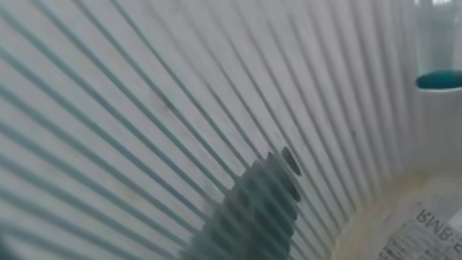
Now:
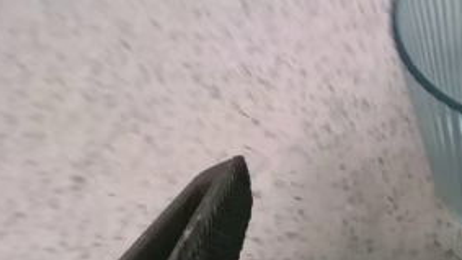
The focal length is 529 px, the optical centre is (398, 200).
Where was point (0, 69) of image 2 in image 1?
out of view
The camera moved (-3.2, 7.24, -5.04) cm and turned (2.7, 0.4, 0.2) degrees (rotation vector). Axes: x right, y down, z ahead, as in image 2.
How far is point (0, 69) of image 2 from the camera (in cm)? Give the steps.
Match in image 1: out of view, so can't triangulate
Estimated depth ≈ 31.2 cm
